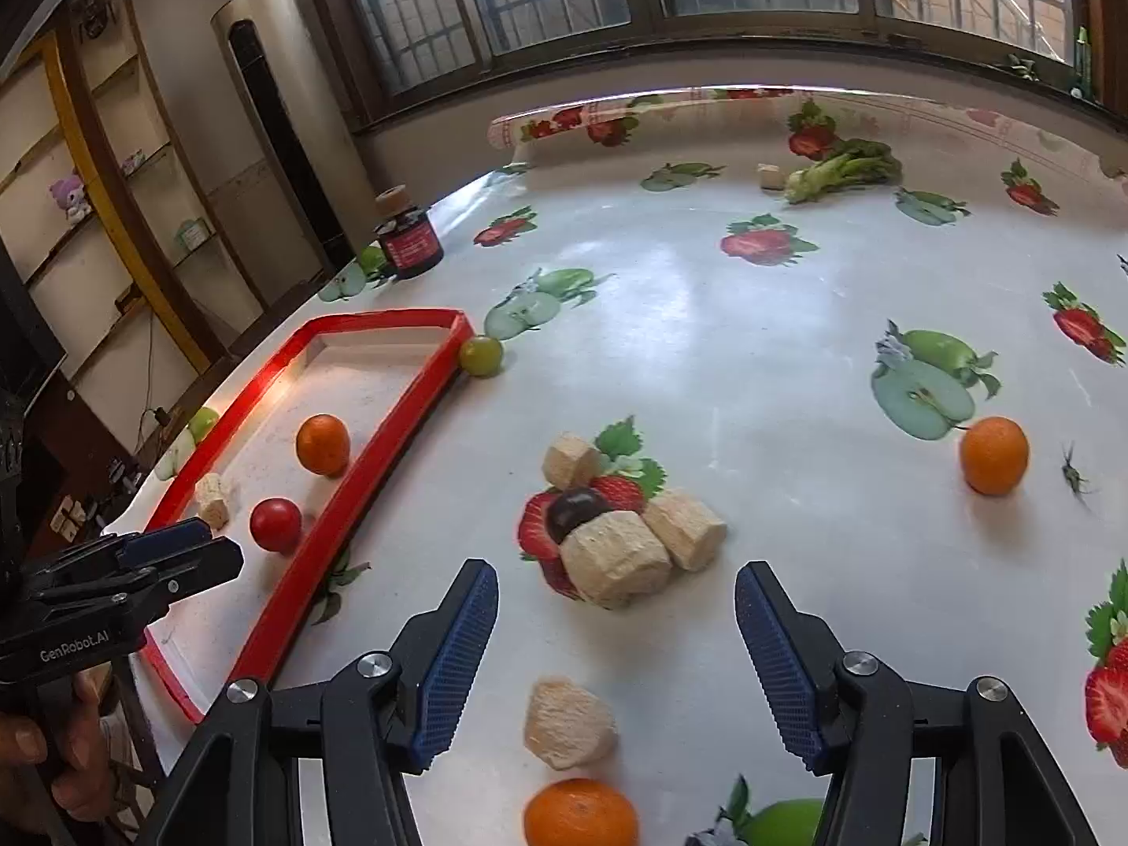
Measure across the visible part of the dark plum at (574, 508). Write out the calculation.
Real size ≈ 2.5 cm
Edge pixels: (546, 527), (598, 493)
Size in the image = sqrt((598 - 546)^2 + (527 - 493)^2) = 62 px
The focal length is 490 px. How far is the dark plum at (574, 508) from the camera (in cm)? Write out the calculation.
Depth = focal length * real size / size in the image = 490 * 2.5 / 62 = 19.8 cm
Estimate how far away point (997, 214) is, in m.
0.323
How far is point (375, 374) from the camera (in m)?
0.327
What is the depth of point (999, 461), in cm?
15.6
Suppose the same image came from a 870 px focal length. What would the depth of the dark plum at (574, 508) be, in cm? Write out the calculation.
Depth = focal length * real size / size in the image = 870 * 2.5 / 62 = 35.1 cm
